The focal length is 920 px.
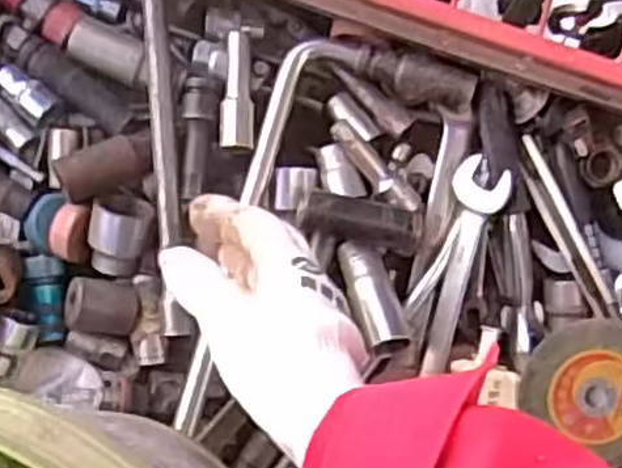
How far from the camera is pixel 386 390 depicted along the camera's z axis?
407mm

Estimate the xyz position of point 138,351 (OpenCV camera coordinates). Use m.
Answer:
(-0.112, 0.077, 0.604)

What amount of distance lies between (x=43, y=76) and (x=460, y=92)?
0.263 m

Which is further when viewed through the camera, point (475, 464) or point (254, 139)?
point (254, 139)

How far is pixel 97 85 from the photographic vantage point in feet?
1.981

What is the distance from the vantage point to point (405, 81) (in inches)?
22.81

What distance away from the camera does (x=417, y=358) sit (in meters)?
0.611

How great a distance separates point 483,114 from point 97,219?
0.832ft

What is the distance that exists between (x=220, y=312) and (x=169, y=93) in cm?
20.1

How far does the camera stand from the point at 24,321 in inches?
22.97

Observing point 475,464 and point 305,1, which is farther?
point 305,1

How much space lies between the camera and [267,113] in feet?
1.923

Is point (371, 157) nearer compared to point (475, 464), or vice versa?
point (475, 464)

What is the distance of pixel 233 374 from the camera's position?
1.411 feet

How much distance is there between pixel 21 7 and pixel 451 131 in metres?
0.285

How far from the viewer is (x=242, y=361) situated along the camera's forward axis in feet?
1.409

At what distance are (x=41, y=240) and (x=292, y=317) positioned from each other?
23.1 cm

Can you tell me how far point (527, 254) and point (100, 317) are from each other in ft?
0.913

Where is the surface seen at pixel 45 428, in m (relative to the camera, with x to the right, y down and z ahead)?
(-0.092, 0.068, 0.324)

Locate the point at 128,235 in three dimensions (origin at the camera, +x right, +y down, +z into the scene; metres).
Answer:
(-0.115, 0.001, 0.594)

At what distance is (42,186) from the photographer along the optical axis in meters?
0.608
